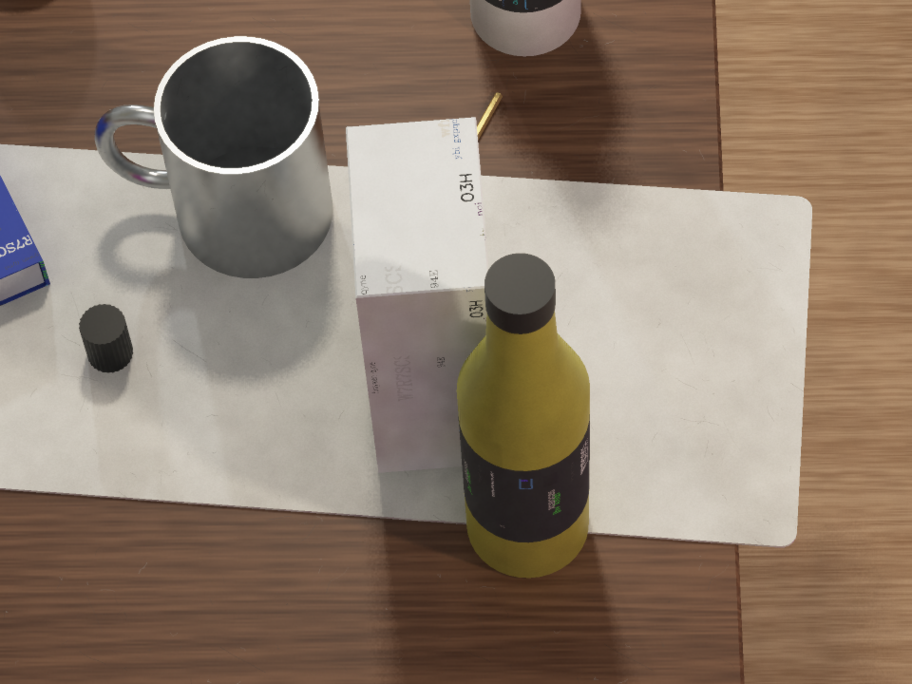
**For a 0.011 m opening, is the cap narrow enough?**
Nope

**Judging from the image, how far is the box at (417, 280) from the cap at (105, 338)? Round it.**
0.2 m

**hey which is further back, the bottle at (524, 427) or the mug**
The mug

